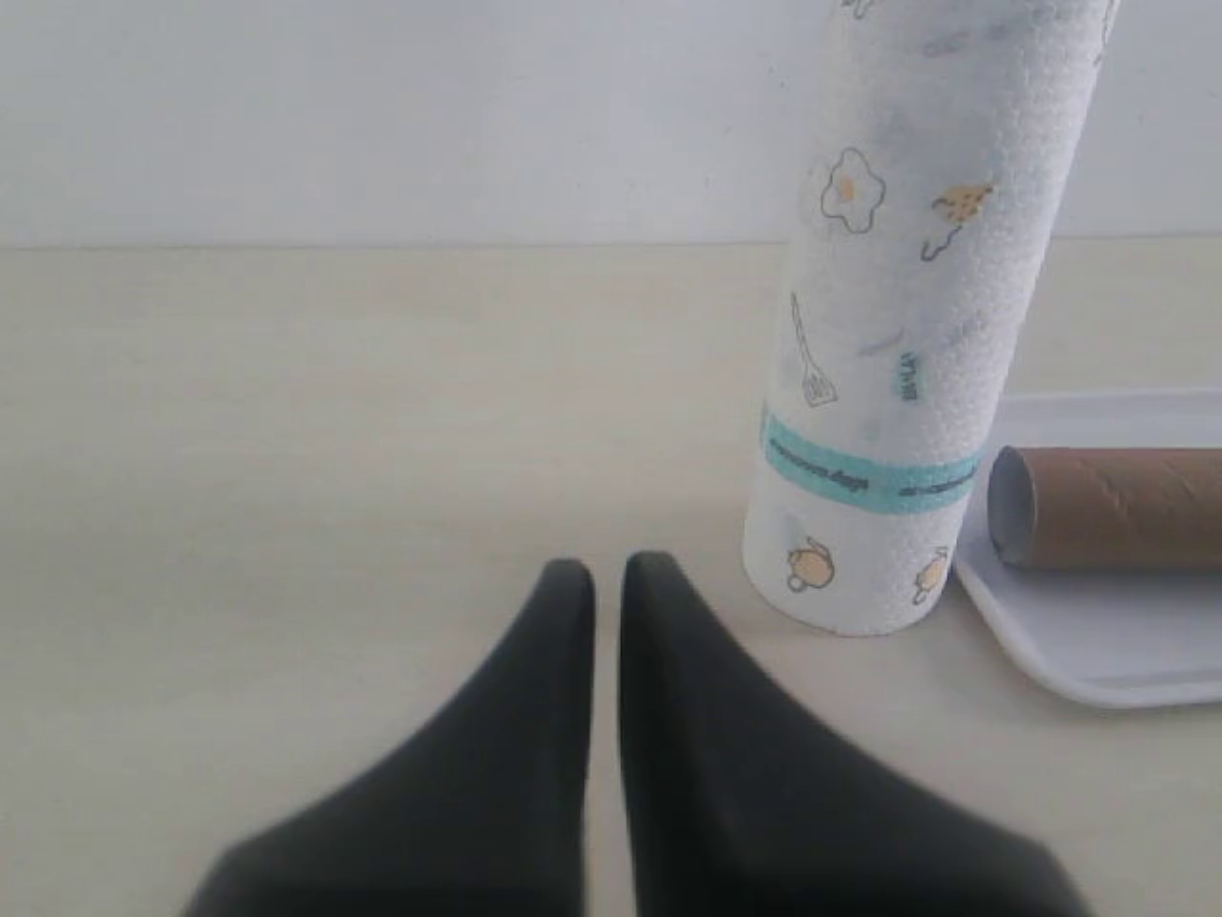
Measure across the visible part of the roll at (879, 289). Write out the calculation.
Real span ≈ 7.7 cm
Opposite edges: (788, 263), (1019, 329)
Span in the image = √((1019 - 788)² + (329 - 263)²) = 240 px
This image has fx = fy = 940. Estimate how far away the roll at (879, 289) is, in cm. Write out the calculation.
Depth = focal length × real span / span in the image = 940 × 7.7 / 240 = 30.2 cm
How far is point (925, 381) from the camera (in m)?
0.305
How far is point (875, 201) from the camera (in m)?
0.282
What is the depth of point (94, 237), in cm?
64.9
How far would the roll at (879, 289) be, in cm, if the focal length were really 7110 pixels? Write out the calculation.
Depth = focal length × real span / span in the image = 7110 × 7.7 / 240 = 228.1 cm
